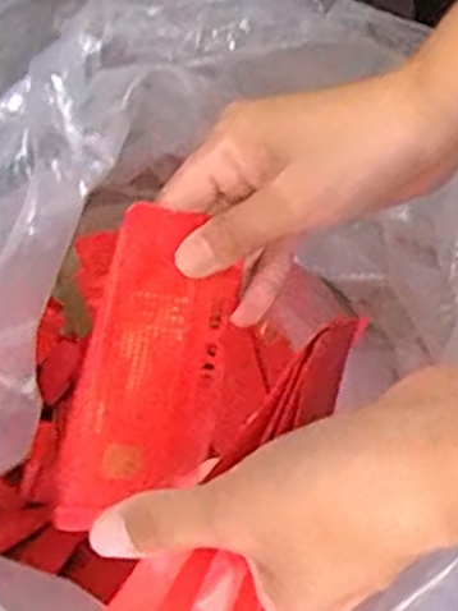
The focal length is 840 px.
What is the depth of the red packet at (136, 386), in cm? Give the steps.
Endpoints: (157, 205), (86, 531)
True span ~ 13.7 cm
Span in pixels = sqrt((157 - 86)**2 + (531 - 205)**2) = 334 px
Distance from the camera = focal length * true span / span in pixels = 840 * 13.7 / 334 = 34.5 cm
